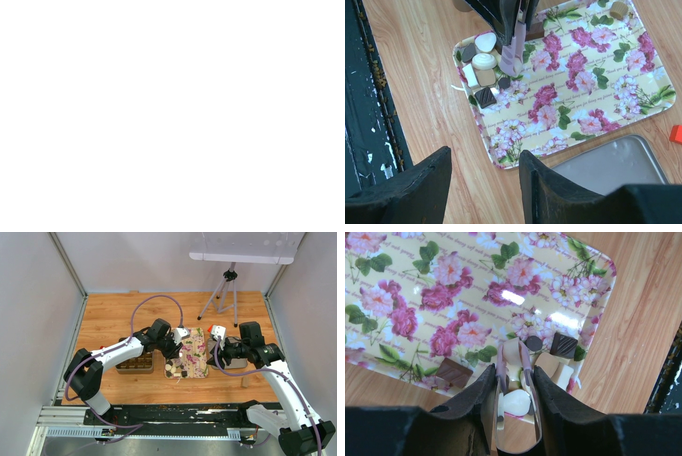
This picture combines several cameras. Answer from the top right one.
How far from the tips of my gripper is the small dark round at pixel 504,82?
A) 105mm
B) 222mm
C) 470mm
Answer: B)
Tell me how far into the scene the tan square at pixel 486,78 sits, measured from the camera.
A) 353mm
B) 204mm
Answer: A)
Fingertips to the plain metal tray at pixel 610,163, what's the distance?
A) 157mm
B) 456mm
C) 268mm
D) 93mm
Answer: C)
